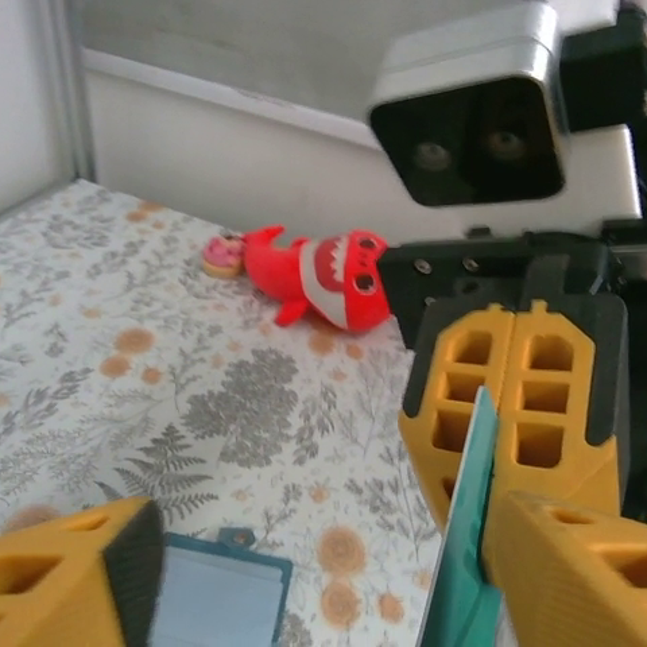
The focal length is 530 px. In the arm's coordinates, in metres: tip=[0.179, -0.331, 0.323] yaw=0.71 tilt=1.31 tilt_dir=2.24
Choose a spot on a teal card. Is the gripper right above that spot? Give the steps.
Teal card: at (471, 539)
Spot straight below the gripper: below the picture
Error right in the picture ≈ 0.032 m
Error up in the picture ≈ 0.007 m
Picture right, in the arm's axes = (cos(yaw), sin(yaw)) = (cos(0.71), sin(0.71)) = (0.758, 0.652)
Picture up, in the arm's axes = (-sin(yaw), cos(yaw)) = (-0.652, 0.758)
Move = error right · picture right + error up · picture up = 0.032 · (0.758, 0.652) + 0.007 · (-0.652, 0.758) = (0.020, 0.026) m
Goal = tip + move = (0.179, -0.331) + (0.020, 0.026) = (0.199, -0.305) m
Distance to move = √(0.020² + 0.026²) = 0.033 m
Lined up (within 0.02 m)? 0.033 ≥ 0.02, so no
